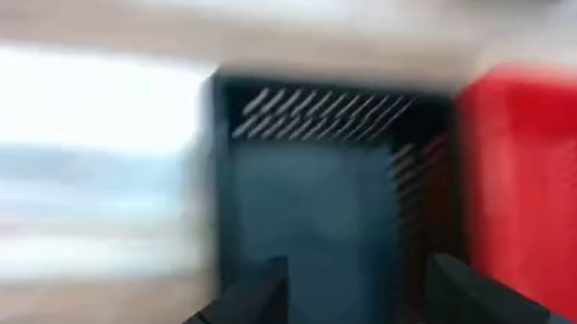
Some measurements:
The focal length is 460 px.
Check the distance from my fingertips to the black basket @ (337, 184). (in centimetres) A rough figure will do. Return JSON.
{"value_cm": 14}
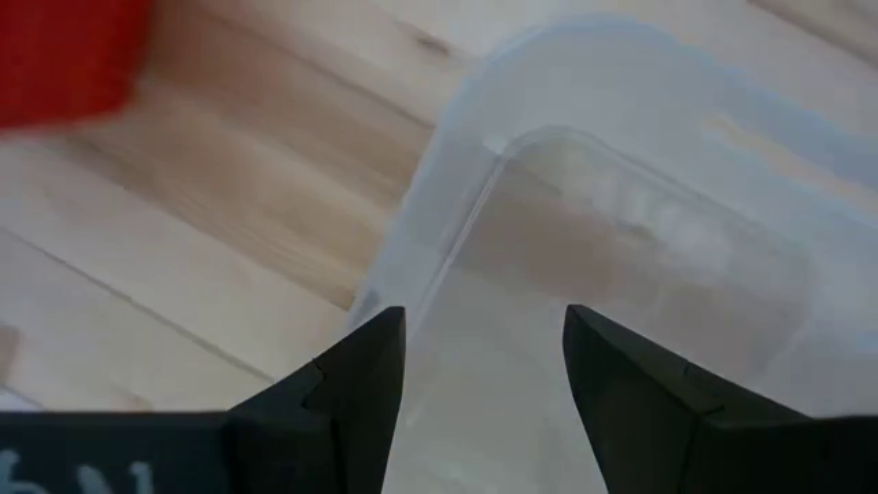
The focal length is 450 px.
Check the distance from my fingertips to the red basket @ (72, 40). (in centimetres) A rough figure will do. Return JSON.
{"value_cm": 16}
